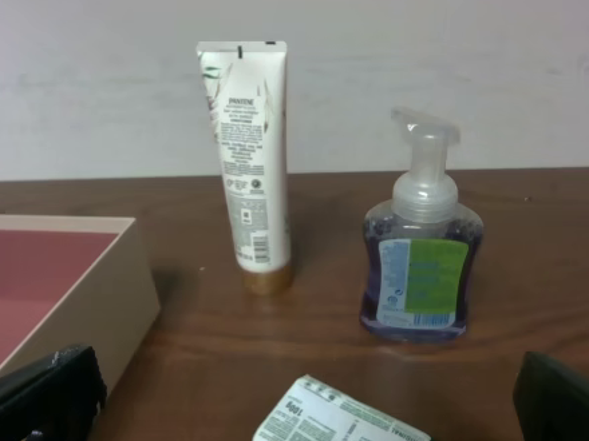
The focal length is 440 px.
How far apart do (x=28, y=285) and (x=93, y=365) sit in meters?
0.354

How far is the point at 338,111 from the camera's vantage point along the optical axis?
581 millimetres

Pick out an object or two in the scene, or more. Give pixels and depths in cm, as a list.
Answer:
- wrapped soap bar [344,429]: 23.7 cm
- purple soap pump bottle [415,261]: 28.8 cm
- white tube [248,154]: 33.2 cm

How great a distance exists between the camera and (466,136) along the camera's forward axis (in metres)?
0.584

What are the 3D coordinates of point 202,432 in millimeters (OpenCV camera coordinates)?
(-58, 135, 273)

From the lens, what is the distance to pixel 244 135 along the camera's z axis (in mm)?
328

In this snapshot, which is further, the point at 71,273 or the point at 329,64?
the point at 329,64

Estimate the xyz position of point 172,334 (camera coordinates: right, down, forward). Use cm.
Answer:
(-10.0, 9.3, 35.4)

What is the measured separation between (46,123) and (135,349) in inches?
17.15

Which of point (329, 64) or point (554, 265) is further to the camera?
point (329, 64)

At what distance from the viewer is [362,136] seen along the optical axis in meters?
0.596

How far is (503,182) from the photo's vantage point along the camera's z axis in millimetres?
560

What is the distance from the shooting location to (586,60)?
0.526 m

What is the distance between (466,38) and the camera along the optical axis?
52.5cm

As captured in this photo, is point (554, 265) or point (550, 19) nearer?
point (554, 265)

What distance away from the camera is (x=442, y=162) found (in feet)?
0.896

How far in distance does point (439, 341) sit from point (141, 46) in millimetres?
497

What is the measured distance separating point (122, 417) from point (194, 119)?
415 mm
